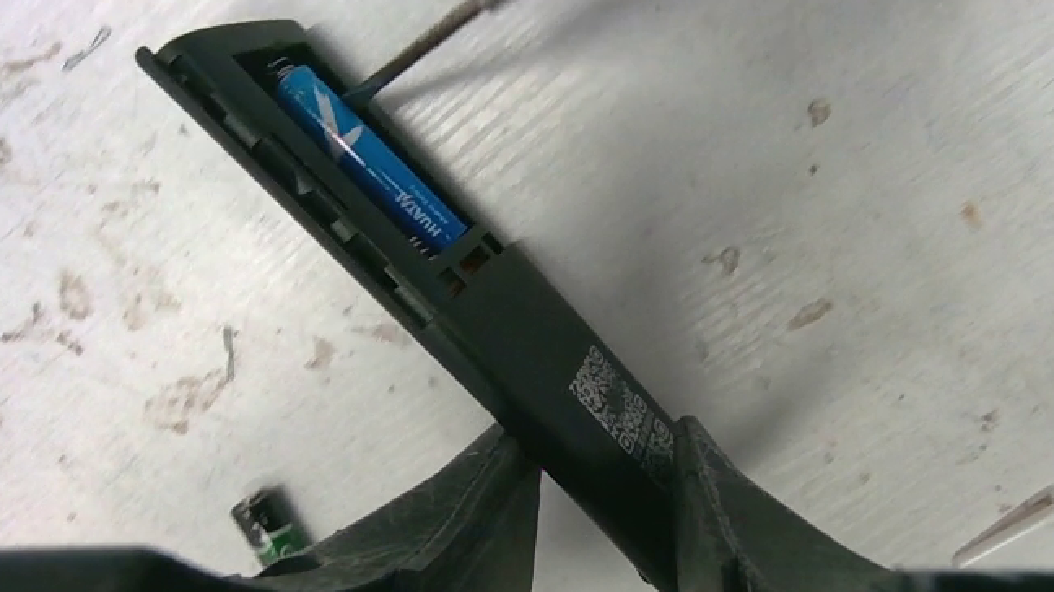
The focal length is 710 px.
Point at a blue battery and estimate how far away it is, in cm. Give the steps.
Position in the image: (311, 101)
Opposite edges: (280, 73), (451, 243)
Size in the image = √((451 - 280)² + (243 - 73)²) = 241 px
Physical size ≈ 4.2 cm
Depth = focal length · physical size / size in the image = 710 · 4.2 / 241 = 12.4 cm
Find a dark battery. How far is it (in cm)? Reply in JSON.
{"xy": [262, 513], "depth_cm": 16.7}
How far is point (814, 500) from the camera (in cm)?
17.8
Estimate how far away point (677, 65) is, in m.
0.148
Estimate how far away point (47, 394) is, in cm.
16.3
